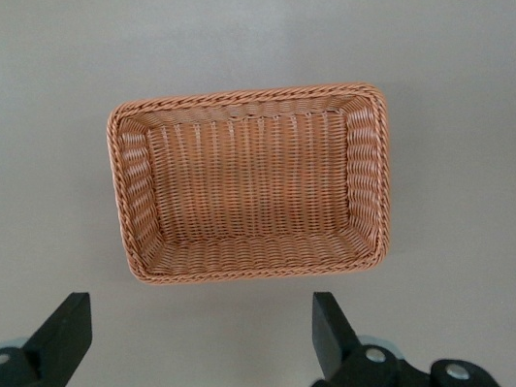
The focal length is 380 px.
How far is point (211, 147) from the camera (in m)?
0.52
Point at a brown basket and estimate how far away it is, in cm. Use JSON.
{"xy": [241, 183], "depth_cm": 52.7}
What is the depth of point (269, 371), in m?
0.58
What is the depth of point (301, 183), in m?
0.53
